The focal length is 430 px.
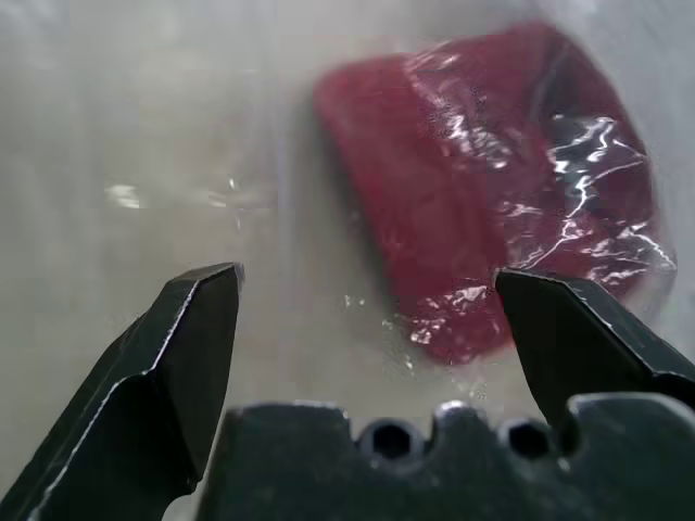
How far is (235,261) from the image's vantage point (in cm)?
12.6

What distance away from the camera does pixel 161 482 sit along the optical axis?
6.2cm

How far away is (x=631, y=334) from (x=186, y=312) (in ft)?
0.225

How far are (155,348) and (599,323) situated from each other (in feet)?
0.220

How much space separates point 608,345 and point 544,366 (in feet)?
0.060

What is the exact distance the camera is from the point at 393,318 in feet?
0.473

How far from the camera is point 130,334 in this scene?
2.57 inches

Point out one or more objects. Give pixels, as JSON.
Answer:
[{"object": "cap", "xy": [490, 185]}]

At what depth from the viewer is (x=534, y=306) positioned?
3.30 inches

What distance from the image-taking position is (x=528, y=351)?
8.7cm

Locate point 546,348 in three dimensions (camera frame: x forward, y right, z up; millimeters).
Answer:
(80, 39, -17)

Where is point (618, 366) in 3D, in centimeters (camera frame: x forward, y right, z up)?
(6.2, 4.1, -1.6)

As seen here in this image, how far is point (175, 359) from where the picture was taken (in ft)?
0.207

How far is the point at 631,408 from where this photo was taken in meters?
0.053

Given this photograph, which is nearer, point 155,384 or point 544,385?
point 155,384

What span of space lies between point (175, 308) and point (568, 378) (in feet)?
0.221
